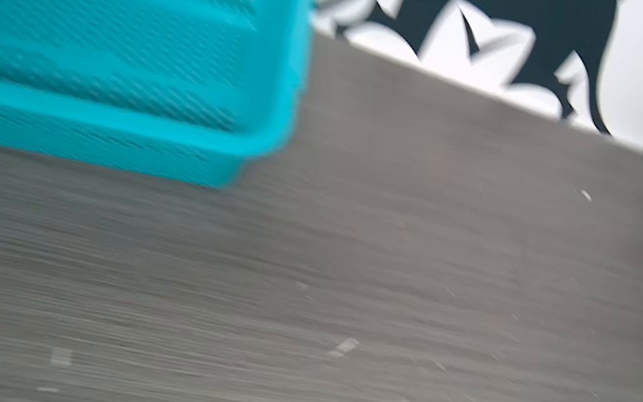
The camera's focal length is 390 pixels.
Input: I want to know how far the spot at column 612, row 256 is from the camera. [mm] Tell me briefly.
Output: Estimated at 414 mm.
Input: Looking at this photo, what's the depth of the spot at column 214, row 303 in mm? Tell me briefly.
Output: Around 290 mm.
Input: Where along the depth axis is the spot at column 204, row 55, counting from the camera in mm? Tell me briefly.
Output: Maybe 405 mm.
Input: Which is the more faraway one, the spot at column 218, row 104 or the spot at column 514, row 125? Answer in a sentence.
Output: The spot at column 514, row 125 is the farther one.
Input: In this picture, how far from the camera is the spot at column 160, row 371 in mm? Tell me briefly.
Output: Approximately 260 mm.
